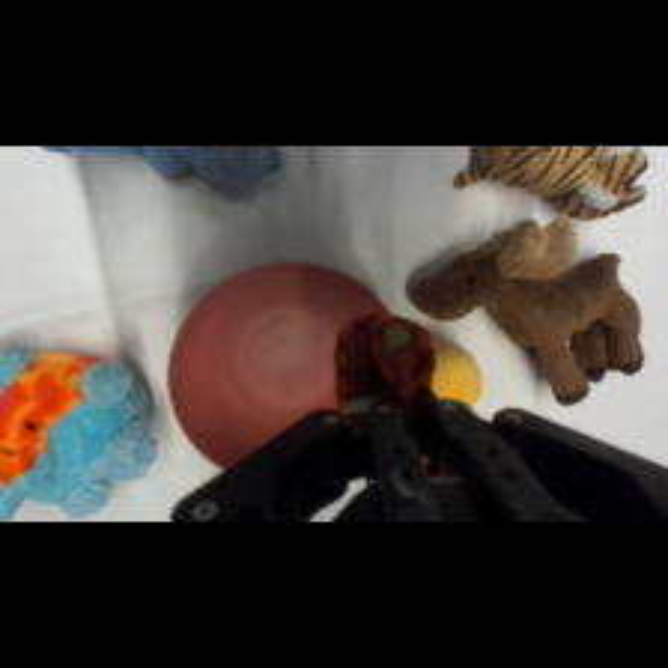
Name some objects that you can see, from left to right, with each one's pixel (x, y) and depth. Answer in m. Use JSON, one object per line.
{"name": "blue plush toy", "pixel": [73, 430], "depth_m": 0.250}
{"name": "red bowl", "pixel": [254, 356], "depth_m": 0.312}
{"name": "yellow ball", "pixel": [457, 374], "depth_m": 0.299}
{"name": "brown moose plush toy", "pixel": [580, 323], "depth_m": 0.307}
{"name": "striped tiger plush toy", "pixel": [585, 183], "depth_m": 0.277}

